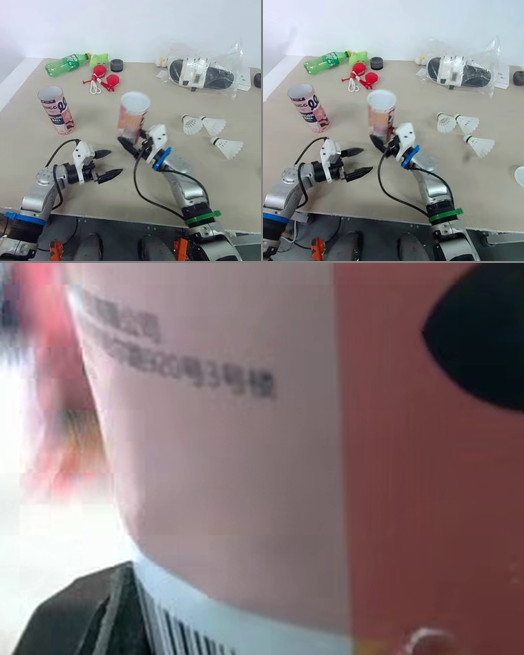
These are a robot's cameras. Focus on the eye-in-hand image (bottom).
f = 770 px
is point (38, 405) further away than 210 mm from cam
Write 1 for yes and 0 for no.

1

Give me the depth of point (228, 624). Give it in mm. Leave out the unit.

58

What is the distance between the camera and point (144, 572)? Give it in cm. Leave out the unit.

6.6

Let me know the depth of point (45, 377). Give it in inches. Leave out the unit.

11.5

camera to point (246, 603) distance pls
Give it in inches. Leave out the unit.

2.2

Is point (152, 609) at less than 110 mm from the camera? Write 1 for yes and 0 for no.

1

